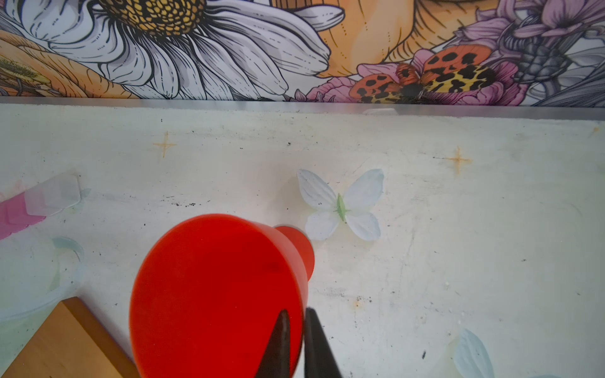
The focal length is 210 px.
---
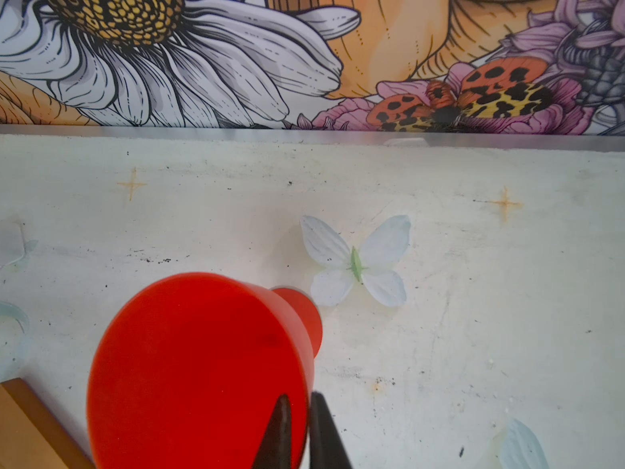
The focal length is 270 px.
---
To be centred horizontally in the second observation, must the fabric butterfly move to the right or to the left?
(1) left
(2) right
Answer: 1
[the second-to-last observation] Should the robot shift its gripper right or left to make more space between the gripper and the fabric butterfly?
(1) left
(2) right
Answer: 1
